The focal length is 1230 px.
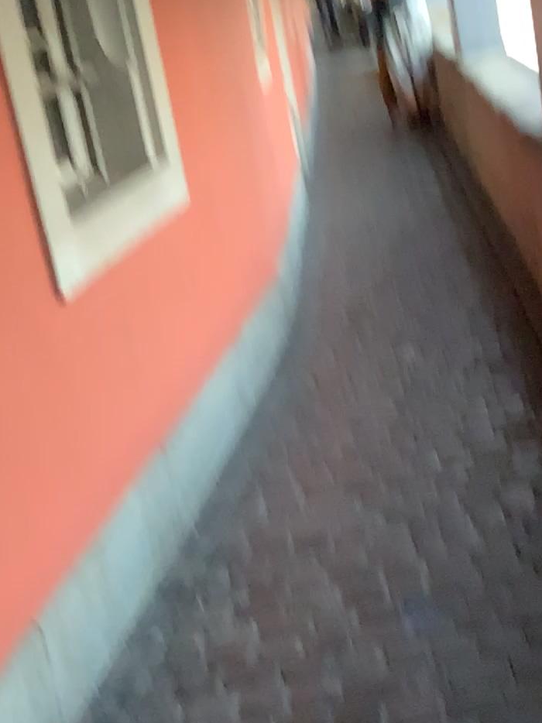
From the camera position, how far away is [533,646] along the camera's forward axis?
2387 millimetres

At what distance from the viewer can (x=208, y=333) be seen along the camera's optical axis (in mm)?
3760

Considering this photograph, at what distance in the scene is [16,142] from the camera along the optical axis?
250cm

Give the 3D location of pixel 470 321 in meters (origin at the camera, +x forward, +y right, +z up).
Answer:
(4.45, 0.72, 0.15)

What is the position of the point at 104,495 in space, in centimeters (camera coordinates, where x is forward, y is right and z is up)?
(280, -37, -30)

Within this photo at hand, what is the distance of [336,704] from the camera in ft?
7.64

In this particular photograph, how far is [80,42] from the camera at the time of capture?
324cm

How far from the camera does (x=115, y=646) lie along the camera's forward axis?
105 inches

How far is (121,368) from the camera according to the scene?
9.85 feet

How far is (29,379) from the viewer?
8.09ft

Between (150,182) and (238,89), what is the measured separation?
1283mm

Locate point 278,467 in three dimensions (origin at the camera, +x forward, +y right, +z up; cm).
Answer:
(349, 2, -30)

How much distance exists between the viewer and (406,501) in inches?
123
